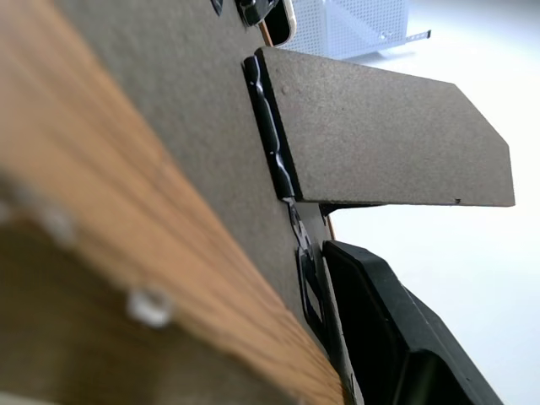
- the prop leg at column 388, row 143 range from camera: 9.4 centimetres.
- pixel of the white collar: White collar not found.
